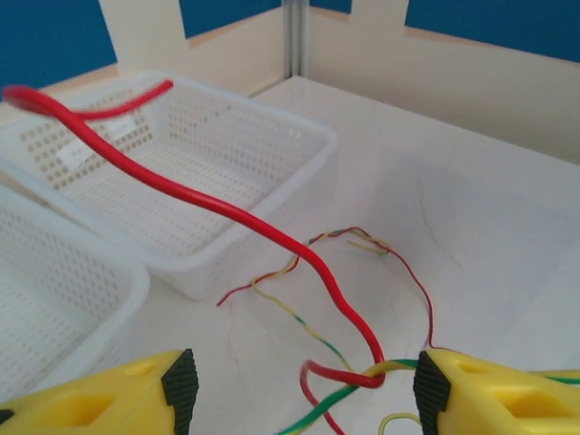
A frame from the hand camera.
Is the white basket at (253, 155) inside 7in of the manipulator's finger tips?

No

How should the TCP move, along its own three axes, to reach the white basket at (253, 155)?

Left: 2.6in; down: 2.3in; forward: 17.0in

